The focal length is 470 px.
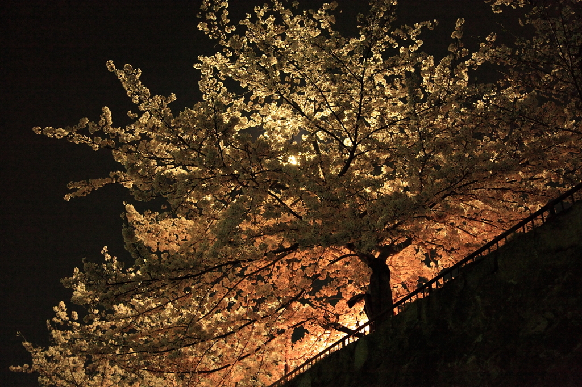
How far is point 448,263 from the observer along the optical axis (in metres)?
13.4

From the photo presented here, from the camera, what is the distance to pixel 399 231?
33.7 ft

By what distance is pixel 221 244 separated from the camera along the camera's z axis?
30.7ft

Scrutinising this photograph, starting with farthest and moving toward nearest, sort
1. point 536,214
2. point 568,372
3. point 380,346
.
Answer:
point 380,346
point 536,214
point 568,372

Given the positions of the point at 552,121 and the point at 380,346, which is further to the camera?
the point at 552,121

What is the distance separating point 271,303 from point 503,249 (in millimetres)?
5852

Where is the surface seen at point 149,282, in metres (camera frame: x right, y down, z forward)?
(-2.78, 1.74, 9.26)

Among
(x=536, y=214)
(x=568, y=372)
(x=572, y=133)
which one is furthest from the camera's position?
(x=572, y=133)

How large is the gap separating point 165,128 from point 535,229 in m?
7.45

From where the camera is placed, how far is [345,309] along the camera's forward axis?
15.7 meters

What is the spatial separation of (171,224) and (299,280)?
3.85m

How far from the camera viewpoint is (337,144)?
12555mm

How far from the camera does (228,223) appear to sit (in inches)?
357

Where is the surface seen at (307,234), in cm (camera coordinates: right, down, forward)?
(31, 77, 879)

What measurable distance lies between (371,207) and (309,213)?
1.27 m

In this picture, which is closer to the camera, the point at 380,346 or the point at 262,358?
the point at 380,346

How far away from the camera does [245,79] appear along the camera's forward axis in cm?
1151

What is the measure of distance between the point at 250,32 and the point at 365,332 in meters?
7.64

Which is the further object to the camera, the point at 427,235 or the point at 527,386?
the point at 427,235

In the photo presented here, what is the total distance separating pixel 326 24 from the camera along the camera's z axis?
11875mm

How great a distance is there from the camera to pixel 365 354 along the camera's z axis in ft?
31.8

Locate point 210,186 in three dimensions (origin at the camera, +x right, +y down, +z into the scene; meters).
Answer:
(-1.77, -0.14, 10.34)

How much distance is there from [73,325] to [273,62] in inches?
612
